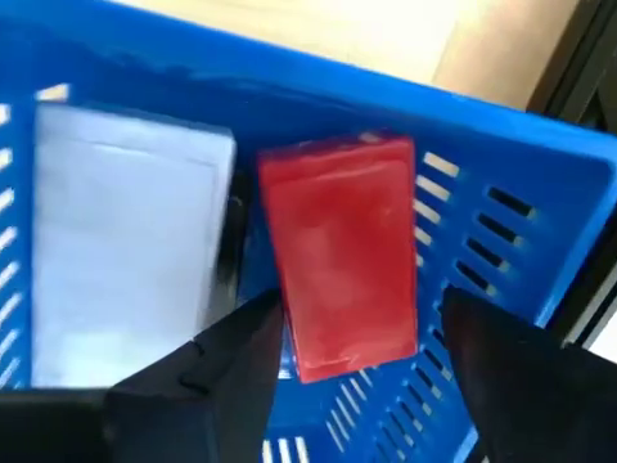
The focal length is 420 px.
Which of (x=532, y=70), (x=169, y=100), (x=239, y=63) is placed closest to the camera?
(x=239, y=63)

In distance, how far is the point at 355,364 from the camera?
11.3cm

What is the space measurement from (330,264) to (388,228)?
0.054 ft

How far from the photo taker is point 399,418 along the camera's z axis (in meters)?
0.140

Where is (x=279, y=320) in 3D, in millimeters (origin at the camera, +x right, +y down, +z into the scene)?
(-7, 21, 97)

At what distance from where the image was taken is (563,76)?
0.128 m

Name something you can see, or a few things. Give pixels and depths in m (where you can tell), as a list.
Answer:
- red block [339, 245]: 0.099 m
- white block [129, 245]: 0.097 m
- blue mesh basket [526, 142]

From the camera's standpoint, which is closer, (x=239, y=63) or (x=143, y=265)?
(x=239, y=63)

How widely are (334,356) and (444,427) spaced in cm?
4.4

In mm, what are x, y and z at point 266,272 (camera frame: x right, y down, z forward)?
(-13, 13, 133)

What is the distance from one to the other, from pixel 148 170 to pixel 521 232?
0.290ft

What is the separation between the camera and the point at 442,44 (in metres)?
0.118

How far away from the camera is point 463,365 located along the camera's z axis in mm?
91

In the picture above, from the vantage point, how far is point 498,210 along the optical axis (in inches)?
4.12

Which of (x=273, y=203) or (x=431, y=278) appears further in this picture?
(x=431, y=278)

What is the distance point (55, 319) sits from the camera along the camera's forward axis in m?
0.106

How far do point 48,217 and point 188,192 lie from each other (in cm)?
3.3

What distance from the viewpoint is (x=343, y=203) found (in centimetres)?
9.5
